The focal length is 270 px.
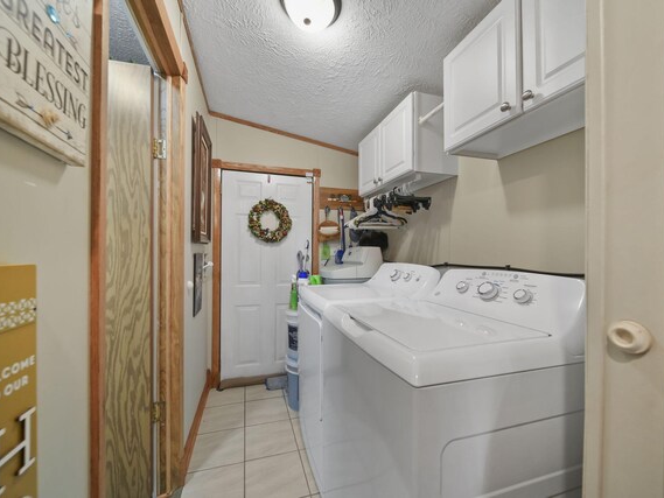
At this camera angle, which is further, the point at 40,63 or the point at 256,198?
the point at 256,198

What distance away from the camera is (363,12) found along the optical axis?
4.29 ft

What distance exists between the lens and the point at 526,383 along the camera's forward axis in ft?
2.39

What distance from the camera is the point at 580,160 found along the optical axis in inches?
44.6

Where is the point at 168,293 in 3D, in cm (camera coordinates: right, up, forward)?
(-78, -21, 127)

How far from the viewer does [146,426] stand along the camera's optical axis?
1.26 m

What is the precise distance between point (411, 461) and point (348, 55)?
1881mm

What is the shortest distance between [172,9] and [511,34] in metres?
1.44

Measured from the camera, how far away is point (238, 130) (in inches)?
99.9

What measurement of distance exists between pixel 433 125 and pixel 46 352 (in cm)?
198

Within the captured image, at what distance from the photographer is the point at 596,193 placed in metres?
0.46

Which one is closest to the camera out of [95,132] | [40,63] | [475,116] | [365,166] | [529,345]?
[40,63]

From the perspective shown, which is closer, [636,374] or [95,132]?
[636,374]

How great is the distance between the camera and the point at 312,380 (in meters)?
1.46

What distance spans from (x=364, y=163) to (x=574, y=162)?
147 cm

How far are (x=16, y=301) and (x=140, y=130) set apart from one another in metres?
1.19

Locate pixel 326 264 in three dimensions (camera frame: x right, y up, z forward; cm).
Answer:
(-7, -15, 264)

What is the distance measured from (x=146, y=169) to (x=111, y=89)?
37cm

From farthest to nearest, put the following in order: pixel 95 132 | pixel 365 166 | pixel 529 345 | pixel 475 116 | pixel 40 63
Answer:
pixel 365 166
pixel 475 116
pixel 529 345
pixel 95 132
pixel 40 63

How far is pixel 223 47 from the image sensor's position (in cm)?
158

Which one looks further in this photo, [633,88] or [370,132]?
[370,132]

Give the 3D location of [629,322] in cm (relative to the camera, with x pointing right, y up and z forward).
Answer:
(45, -11, 42)

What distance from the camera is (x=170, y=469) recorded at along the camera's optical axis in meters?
1.33
